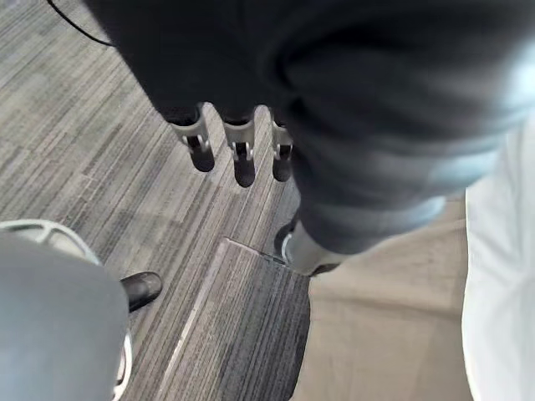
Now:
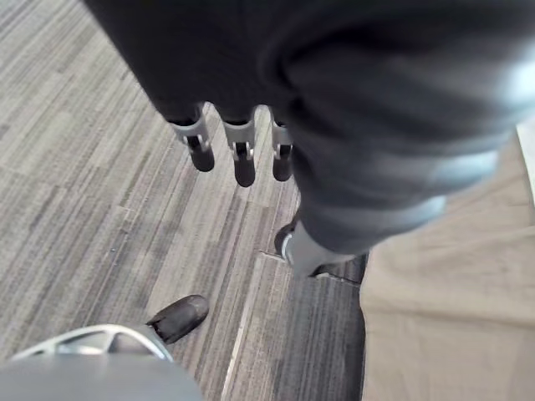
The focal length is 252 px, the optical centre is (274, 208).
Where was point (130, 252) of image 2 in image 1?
[87, 222]
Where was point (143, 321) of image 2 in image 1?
hidden
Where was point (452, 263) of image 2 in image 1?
[390, 254]
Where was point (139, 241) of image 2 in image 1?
[98, 211]
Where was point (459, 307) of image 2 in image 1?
[389, 295]
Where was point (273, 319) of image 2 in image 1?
[229, 304]
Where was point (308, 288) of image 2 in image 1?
[268, 277]
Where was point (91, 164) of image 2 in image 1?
[59, 129]
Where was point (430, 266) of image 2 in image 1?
[371, 257]
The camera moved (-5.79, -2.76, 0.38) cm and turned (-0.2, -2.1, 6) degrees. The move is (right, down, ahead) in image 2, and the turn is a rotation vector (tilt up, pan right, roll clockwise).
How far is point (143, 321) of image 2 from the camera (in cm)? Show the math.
In image 1: hidden, so can't triangulate
Depth: about 49.9 cm
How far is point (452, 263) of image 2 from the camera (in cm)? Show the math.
In image 1: (390, 254)
Lens distortion: small
Corrected for the turn = (390, 254) rotated by (0.2, 2.1, -6) degrees = (406, 241)
Disparity in x = 406 - 452 = -46 px
Pixels from centre = 406 - 274 = 132 px
Depth = (focal length * move right - pixels from centre * move ahead) / disparity = (252 * (-5.79) - 132 * 0.38) / (-46) = (-1459.08 - 50.16) / (-46) = -1509.24 / (-46) = 32.8 cm
